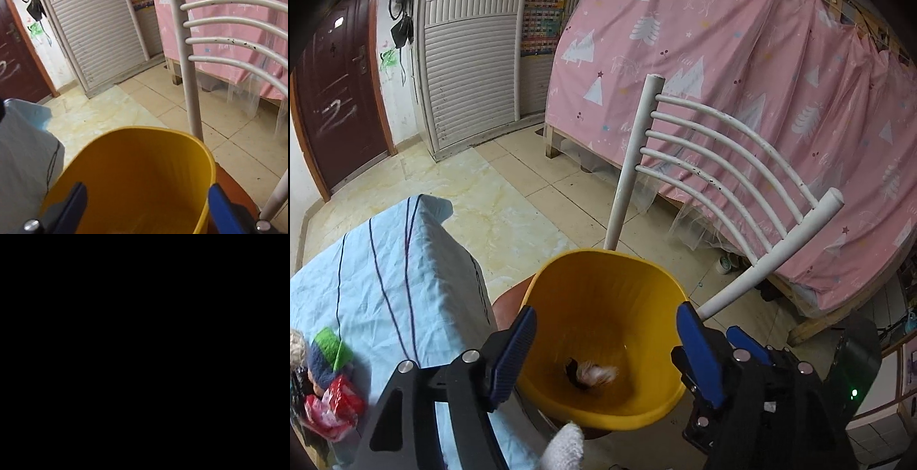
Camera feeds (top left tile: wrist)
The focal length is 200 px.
What's the depth of the spot at pixel (77, 78) in this frame? No need to be exact.
Answer:
The spot at pixel (77, 78) has a depth from the camera of 180 cm.
farther from camera: the spot at pixel (211, 190) or the spot at pixel (162, 228)?
Answer:
Of the spot at pixel (211, 190) and the spot at pixel (162, 228), the one farther from the camera is the spot at pixel (162, 228).
Give an estimate of the distance between the spot at pixel (211, 190) and the spot at pixel (116, 41). No need to be exact.
Answer:
From the spot at pixel (211, 190) to the spot at pixel (116, 41) it is 193 cm.
What's the range from the camera to the yellow bin at (144, 160)? No need to be exact.
Answer:
The yellow bin at (144, 160) lies at roughly 33 cm from the camera.
Out of the spot at pixel (75, 94) and the spot at pixel (0, 120), which is closer in?
Answer:
In the comparison between the spot at pixel (75, 94) and the spot at pixel (0, 120), the closer to the camera is the spot at pixel (0, 120).
Camera-to-spot at pixel (155, 31) range? No need to be exact.
Answer:
The camera's distance to the spot at pixel (155, 31) comes out to 202 cm.
What's the distance to the spot at pixel (116, 41) from the camera position? No need to be exact.
Answer:
In this image, the depth of the spot at pixel (116, 41) is roughly 184 cm.
Give an estimate of the distance between the yellow bin at (144, 160) and the spot at pixel (162, 228). No need to be exact.
Answer:
The yellow bin at (144, 160) and the spot at pixel (162, 228) sit about 16 cm from each other.
